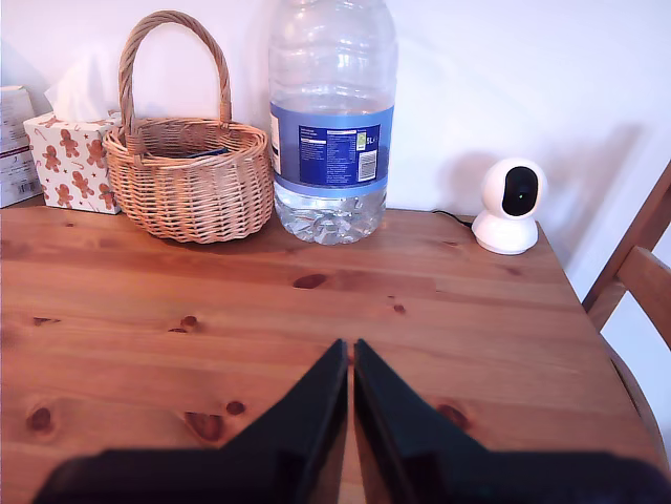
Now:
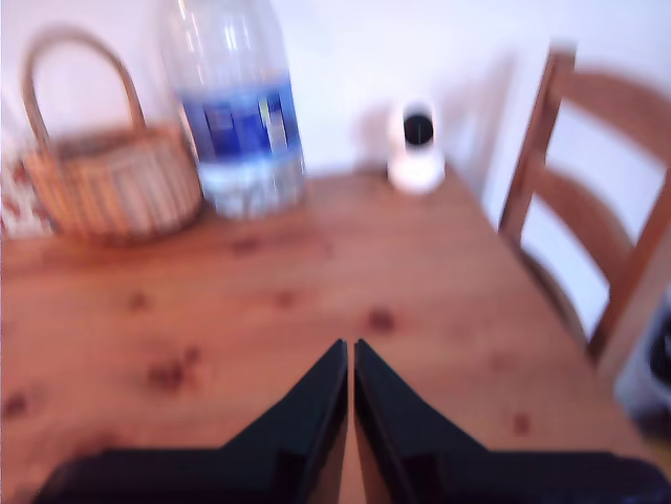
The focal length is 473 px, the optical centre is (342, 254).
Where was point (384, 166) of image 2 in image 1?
[469, 220]
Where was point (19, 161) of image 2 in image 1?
[98, 133]
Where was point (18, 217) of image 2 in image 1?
[84, 189]
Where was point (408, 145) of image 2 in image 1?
[505, 204]
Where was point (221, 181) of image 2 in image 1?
[298, 200]
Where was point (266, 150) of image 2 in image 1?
[353, 178]
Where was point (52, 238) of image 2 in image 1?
[113, 218]
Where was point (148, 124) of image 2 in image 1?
[234, 124]
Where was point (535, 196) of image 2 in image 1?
[629, 293]
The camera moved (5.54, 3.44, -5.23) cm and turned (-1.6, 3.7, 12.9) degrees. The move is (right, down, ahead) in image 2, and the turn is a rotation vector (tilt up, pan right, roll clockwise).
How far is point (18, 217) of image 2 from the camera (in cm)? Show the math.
Same point in image 1: (84, 189)
Lens distortion: small
Without the rotation = (84, 189) rotated by (1.6, -3.7, -12.9) degrees = (32, 238)
Disparity in y = 238 − 217 = 21 px
Pixels from centre = 238 − 254 = -16 px
Depth = (focal length × move down − pixels from centre × move ahead) ÷ disparity = (473 × 3.44 − (-16) × (-5.23)) ÷ 21 = (1627.12 − 83.68) ÷ 21 = 1543.44 ÷ 21 = 73.5 cm
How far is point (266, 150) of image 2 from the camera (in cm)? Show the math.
Same point in image 1: (353, 178)
Lens distortion: small
Without the rotation = (353, 178) rotated by (1.6, -3.7, -12.9) degrees = (304, 167)
Disparity in x = 304 − 266 = 38 px
Pixels from centre = 304 − 342 = -38 px
Depth = (focal length × move right − pixels from centre × move ahead) ÷ disparity = (473 × 5.54 − (-38) × (-5.23)) ÷ 38 = (2620.42 − 198.74) ÷ 38 = 2421.68 ÷ 38 = 63.7 cm
